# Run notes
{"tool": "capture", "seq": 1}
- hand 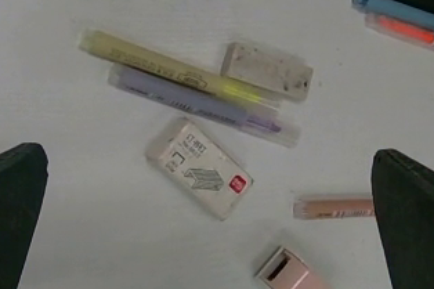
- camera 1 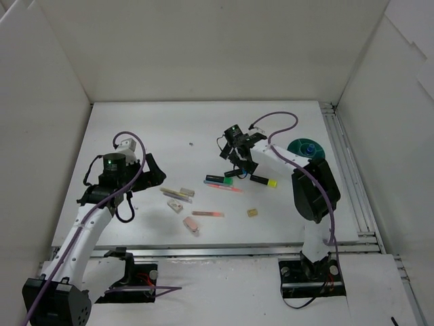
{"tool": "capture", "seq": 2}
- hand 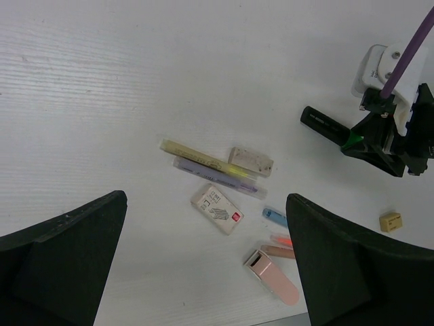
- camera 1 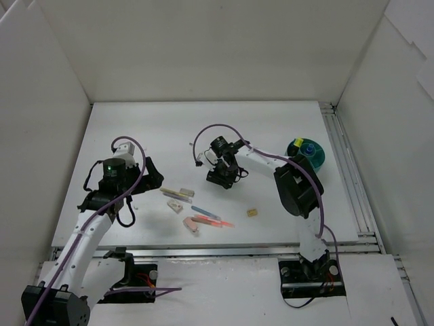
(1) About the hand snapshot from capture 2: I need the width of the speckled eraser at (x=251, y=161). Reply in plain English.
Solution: roughly 23 millimetres
